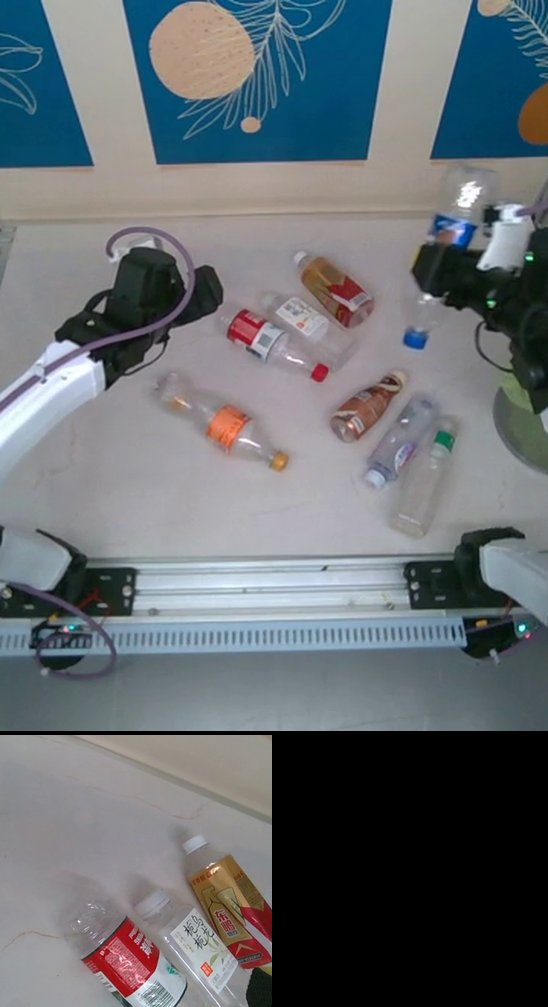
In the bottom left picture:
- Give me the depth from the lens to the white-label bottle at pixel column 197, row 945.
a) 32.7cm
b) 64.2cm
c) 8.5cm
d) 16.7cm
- a) 32.7cm
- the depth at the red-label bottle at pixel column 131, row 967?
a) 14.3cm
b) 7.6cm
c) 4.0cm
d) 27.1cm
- d) 27.1cm
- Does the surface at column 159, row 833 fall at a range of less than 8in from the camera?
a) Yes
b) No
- b) No
